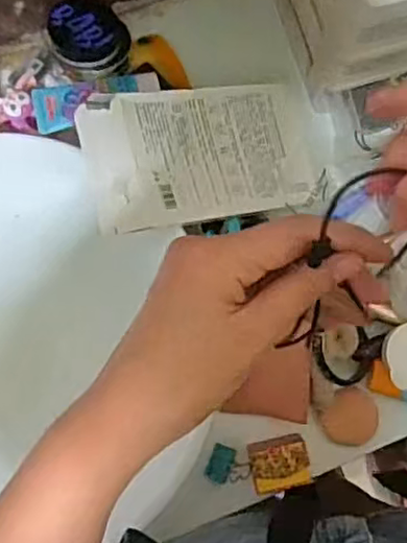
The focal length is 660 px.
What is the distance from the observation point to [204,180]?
0.588 meters

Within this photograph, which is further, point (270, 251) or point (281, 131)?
point (281, 131)

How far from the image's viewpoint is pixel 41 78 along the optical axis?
667 millimetres

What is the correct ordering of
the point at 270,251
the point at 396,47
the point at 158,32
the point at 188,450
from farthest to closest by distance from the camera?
the point at 158,32 → the point at 188,450 → the point at 396,47 → the point at 270,251

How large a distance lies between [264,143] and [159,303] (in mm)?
361

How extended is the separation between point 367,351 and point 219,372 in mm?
366

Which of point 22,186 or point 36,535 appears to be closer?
point 36,535

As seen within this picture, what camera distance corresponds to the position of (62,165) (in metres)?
0.708

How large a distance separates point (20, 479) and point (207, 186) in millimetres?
336

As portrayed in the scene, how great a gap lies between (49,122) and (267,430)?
0.359 metres

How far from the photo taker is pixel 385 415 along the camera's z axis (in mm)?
631

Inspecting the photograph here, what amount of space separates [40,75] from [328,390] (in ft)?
1.374

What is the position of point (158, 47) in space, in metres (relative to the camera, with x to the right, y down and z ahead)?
(-0.047, -0.236, 0.686)

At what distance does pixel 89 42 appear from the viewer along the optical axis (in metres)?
0.598

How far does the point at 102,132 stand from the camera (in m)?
0.577

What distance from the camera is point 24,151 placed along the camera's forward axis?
69.0 cm

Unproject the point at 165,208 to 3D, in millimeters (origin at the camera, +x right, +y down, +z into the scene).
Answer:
(-32, -55, 567)

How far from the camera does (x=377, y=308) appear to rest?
0.620 meters

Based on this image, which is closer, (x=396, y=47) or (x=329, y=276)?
(x=329, y=276)

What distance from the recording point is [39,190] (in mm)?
720

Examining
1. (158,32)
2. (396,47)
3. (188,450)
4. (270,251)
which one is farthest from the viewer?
(158,32)

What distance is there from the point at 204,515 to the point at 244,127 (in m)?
0.358

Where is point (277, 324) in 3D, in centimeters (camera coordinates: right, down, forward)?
(3.3, 2.3, 29.1)
